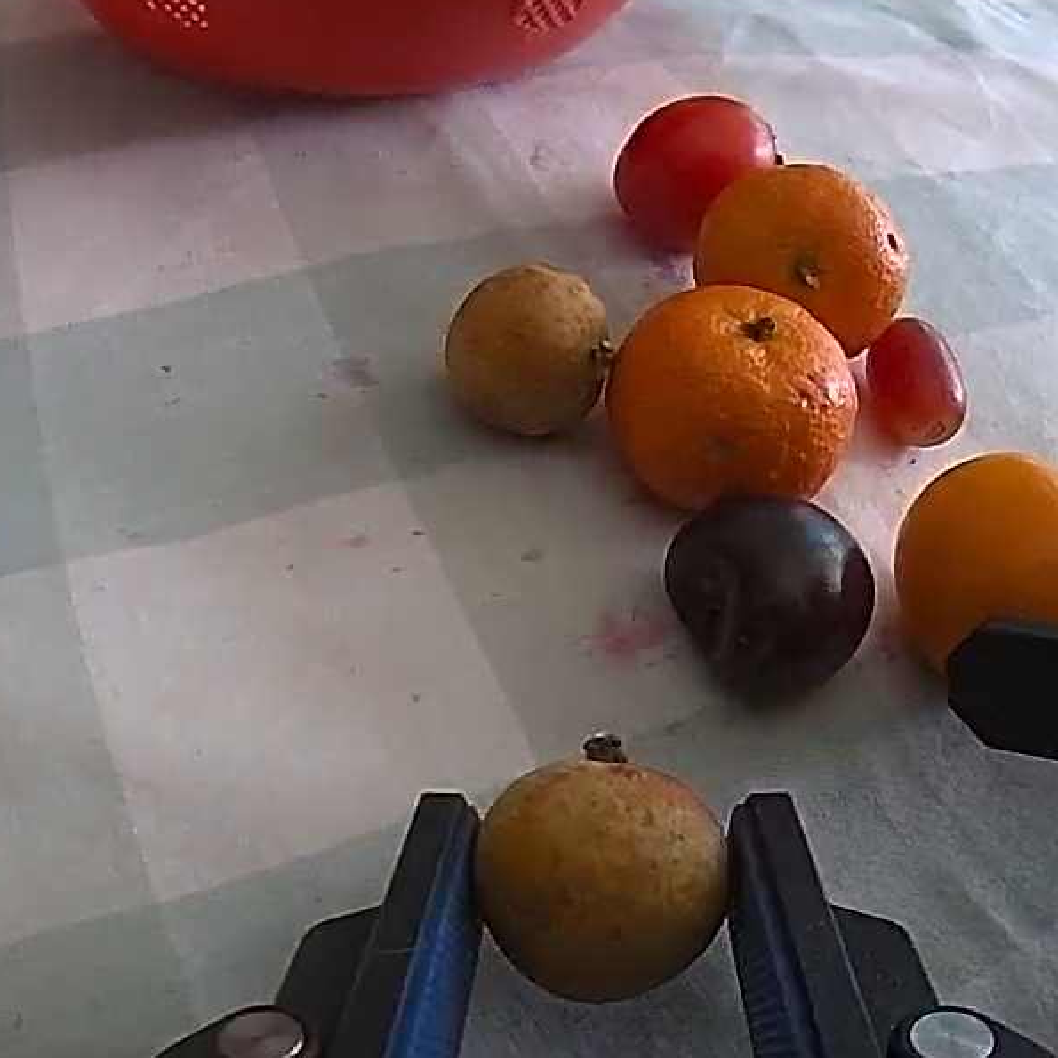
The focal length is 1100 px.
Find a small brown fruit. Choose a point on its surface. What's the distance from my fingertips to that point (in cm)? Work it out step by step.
Where the fingertips would meet: pixel (595, 838), depth ≈ 13.1 cm
Small brown fruit: pixel (603, 881), depth ≈ 10.4 cm
Forward = object depth - fingertip depth = 10.4 - 13.1 = -2.7 cm
Right of the fingertips ≈ 0.1 cm
Down from the fingertips ≈ -0.3 cm
Distance = √(forward² + right² + down²) = √((-2.7)² + 0.1² + (-0.3)²) = 2.7 cm
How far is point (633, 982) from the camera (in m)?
0.11
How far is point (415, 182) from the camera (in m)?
0.22
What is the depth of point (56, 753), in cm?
13.1
